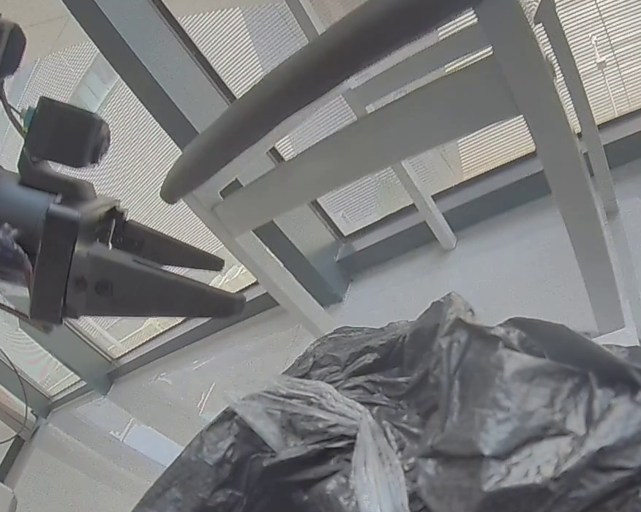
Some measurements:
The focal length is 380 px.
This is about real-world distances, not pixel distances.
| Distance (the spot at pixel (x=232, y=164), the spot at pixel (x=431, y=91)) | 17.9 cm |
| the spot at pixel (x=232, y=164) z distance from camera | 32.3 cm |
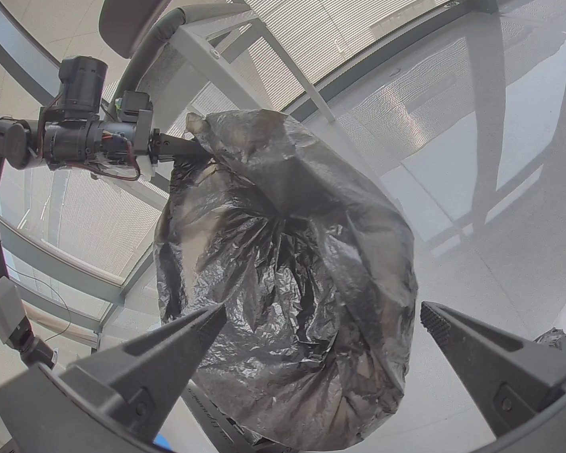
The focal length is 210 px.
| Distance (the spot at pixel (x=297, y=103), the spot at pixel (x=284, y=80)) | 10.7 cm |
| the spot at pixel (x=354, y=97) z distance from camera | 59.4 cm |
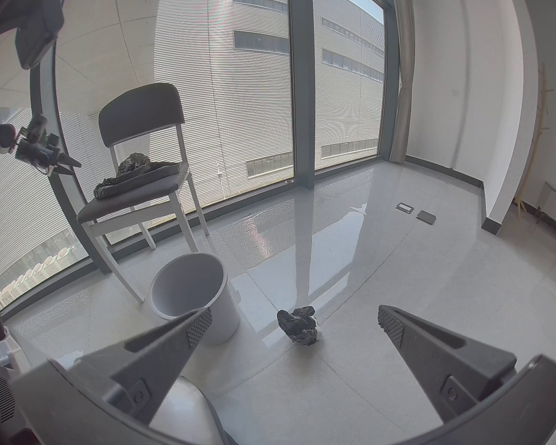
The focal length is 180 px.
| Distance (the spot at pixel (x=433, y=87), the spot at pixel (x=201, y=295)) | 293.9 cm |
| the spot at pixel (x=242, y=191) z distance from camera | 127.2 cm |
